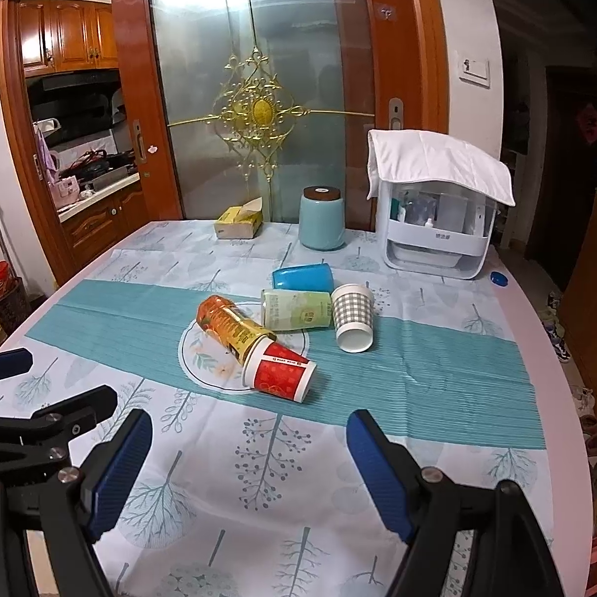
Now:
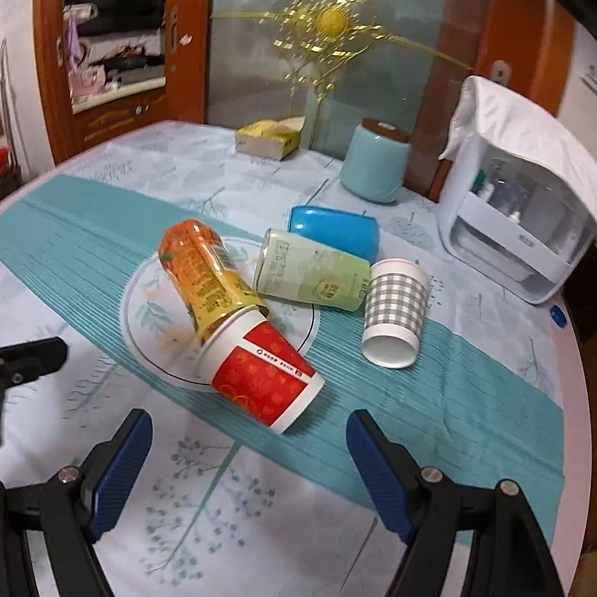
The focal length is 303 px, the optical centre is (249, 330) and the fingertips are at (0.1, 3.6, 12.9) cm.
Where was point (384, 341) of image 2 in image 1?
[348, 334]
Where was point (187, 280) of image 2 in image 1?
[224, 331]
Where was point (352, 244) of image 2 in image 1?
[316, 285]
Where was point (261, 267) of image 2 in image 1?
[264, 314]
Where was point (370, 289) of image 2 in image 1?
[333, 308]
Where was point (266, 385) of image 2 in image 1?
[284, 375]
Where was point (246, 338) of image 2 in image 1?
[265, 353]
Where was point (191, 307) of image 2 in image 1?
[230, 345]
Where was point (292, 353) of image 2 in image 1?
[293, 354]
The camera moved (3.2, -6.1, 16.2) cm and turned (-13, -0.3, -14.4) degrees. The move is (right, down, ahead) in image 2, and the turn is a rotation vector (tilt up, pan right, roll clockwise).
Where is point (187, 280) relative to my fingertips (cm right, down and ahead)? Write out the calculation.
Match in image 1: (224, 331)
Lens distortion: small
With the camera's turn undone = (224, 331) rotated by (13, 0.3, 14.4) degrees = (234, 256)
Shift in x = 234 - 187 = 47 px
Pixels from centre = 234 - 249 = -15 px
Depth = (focal length * move right - pixels from centre * move ahead) / shift = (303 * 3.2 - (-15) * 16.2) / 47 = (969.6 - (-243)) / 47 = 1212.6 / 47 = 25.8 cm
Right of the camera ≈ -5.4 cm
Down from the camera ≈ -4.3 cm
Offset = (right, down, depth) - fingertips = (-5.4, -4.3, 25.8) - (0.1, 3.6, 12.9) = (-5.5, -7.9, 12.9) cm
If I closed now, would that point be between the fingertips? no
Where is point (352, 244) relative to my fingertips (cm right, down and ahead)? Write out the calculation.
Match in image 1: (316, 285)
Lens distortion: too large to triangulate
Estimated depth ≈ 30.6 cm
Right of the camera ≈ 11.2 cm
Down from the camera ≈ -9.4 cm
Offset = (right, down, depth) - fingertips = (11.2, -9.4, 30.6) - (0.1, 3.6, 12.9) = (11.1, -13.0, 17.7) cm
If I closed now, would that point be between the fingertips? no
